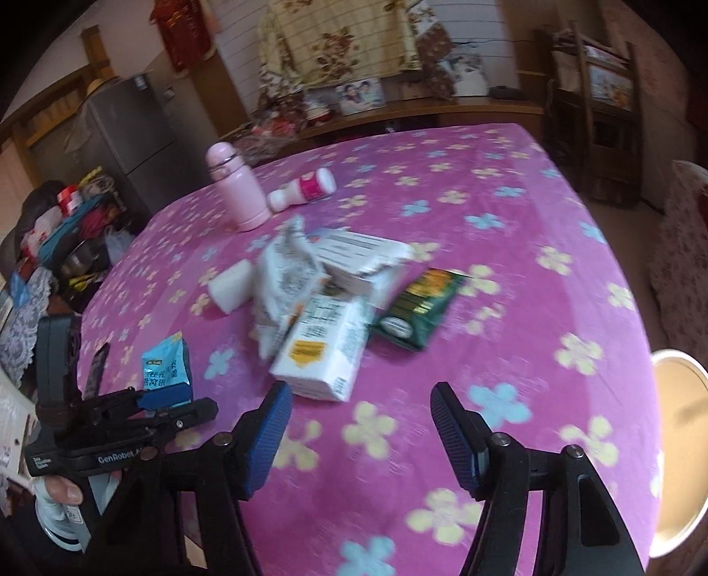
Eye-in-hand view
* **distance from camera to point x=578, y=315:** 17.4 centimeters
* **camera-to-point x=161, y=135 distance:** 121.7 centimeters
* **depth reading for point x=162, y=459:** 6.3 centimeters
